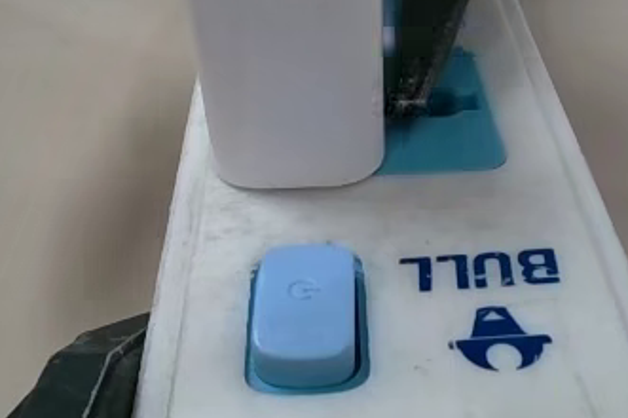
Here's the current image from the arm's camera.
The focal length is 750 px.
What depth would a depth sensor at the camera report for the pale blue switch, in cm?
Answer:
8.0
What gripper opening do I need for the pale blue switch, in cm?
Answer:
1.1
